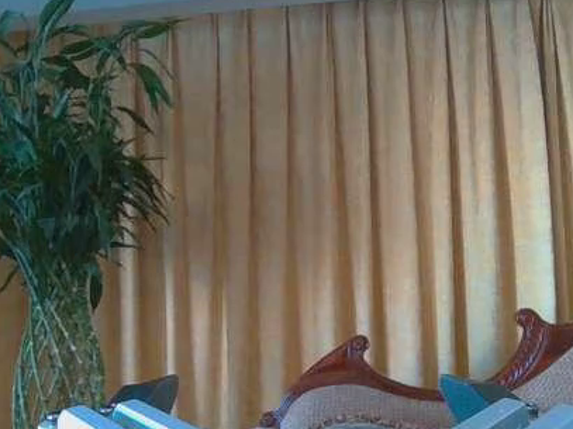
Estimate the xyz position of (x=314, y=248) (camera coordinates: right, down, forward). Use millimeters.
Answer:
(125, 152, 2476)

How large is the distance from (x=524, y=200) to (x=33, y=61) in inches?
77.54

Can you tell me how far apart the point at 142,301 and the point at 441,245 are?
136.9cm

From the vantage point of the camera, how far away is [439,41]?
2517 mm

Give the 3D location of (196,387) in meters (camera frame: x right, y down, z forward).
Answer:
(-0.412, 0.791, 2.479)

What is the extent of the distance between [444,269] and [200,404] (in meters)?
1.246

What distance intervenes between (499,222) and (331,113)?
0.876 metres

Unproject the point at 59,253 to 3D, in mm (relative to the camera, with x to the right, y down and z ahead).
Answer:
(-768, 134, 1865)

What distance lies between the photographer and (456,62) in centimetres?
249.6

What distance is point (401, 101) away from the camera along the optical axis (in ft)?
8.213

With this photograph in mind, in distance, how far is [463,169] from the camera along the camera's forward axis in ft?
7.967

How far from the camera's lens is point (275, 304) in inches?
97.41

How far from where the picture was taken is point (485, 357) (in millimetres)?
2317

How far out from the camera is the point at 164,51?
8.780 feet

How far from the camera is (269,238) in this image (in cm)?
251.0

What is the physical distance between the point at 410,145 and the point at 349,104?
32.8cm

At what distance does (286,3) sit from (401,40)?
54.8 centimetres

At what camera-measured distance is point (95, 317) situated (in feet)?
8.404
